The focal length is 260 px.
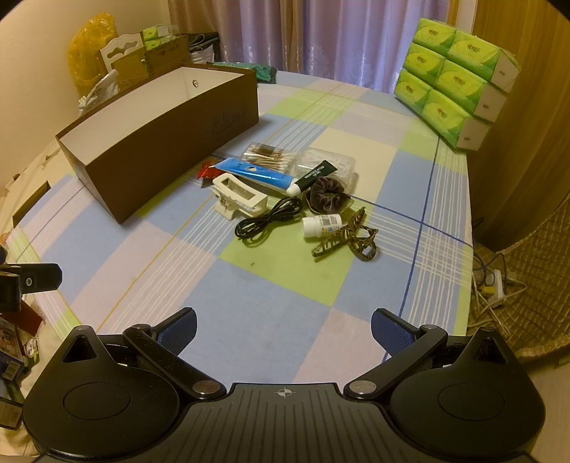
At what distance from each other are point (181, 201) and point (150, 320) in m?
0.188

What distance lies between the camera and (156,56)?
0.963 m

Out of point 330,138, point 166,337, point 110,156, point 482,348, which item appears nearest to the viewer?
point 482,348

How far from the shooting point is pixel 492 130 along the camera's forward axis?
513mm

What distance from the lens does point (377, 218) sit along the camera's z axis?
0.350 m

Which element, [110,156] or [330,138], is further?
[330,138]

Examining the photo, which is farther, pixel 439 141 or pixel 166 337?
pixel 439 141

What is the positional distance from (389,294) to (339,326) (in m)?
0.072

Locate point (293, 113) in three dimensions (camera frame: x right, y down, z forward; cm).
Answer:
(2.5, -28.2, 52.4)

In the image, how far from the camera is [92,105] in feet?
2.945

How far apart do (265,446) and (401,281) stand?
0.292 m

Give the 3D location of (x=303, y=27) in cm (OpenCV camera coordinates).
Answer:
(11.8, -119.5, 110.1)

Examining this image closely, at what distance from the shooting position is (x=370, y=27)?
980 millimetres

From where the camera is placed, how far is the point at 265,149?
1.330 ft

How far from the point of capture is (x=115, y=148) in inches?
11.16

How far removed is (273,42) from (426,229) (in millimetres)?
1499

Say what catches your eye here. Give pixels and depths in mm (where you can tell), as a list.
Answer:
- velvet scrunchie [325,195]: 344 mm
- blue tube [259,175]: 367 mm
- cotton swab pack [269,155]: 399 mm
- clear plastic case [345,163]
- small white bottle [320,224]: 315 mm
- checked cloth [278,291]: 290 mm

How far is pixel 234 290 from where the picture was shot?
29.1 centimetres
